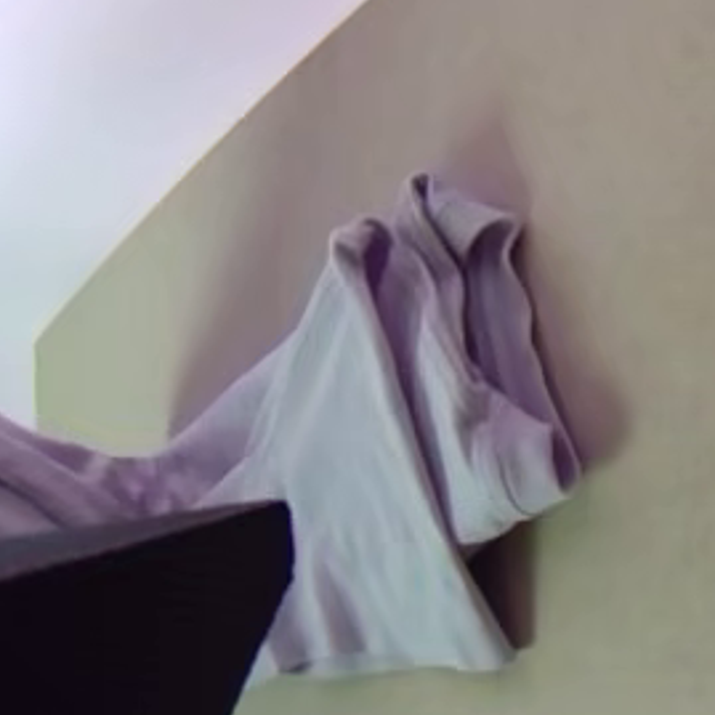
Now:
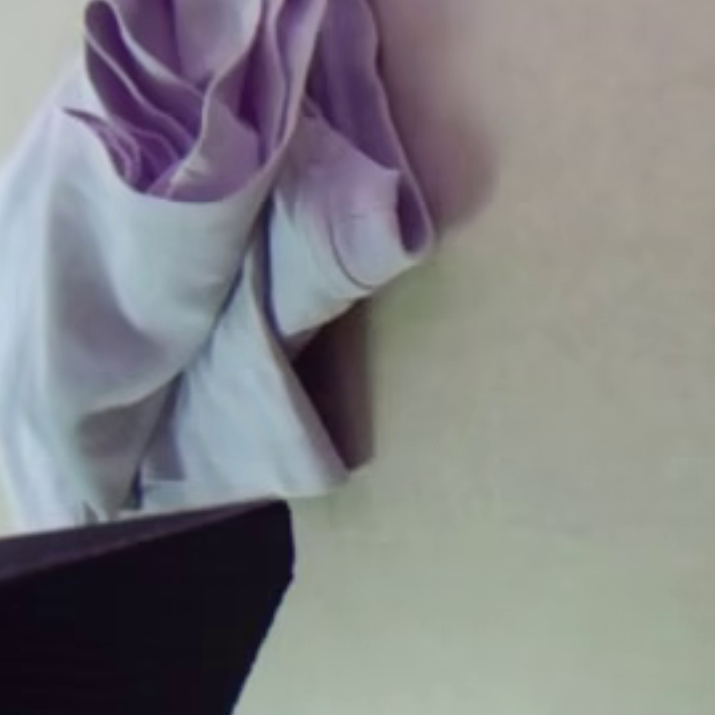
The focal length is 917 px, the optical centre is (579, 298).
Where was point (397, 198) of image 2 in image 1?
[552, 447]
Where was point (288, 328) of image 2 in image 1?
[463, 539]
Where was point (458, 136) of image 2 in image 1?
[599, 401]
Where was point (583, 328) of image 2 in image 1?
[698, 545]
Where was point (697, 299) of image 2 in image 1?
out of view
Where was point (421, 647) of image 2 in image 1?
out of view
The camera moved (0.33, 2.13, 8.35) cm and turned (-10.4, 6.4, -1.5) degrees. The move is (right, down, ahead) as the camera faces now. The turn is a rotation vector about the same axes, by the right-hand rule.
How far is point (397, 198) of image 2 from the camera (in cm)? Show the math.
Same point in image 1: (552, 447)
Lens distortion: small
With the camera's turn undone = (552, 447) rotated by (10.4, -6.4, 1.5) degrees = (448, 278)
Shift in y = 278 − 198 = 80 px
Pixels from centre = 278 − 298 = -20 px
Depth = (focal length × move down − pixels from centre × move ahead) ÷ shift = (917 × 2.13 − (-20) × 8.35) ÷ 80 = (1953.21 − (-167)) ÷ 80 = 2120.21 ÷ 80 = 26.5 cm
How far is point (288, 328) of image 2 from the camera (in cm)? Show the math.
Same point in image 1: (463, 539)
Lens distortion: too large to triangulate
Depth ≈ 27.5 cm
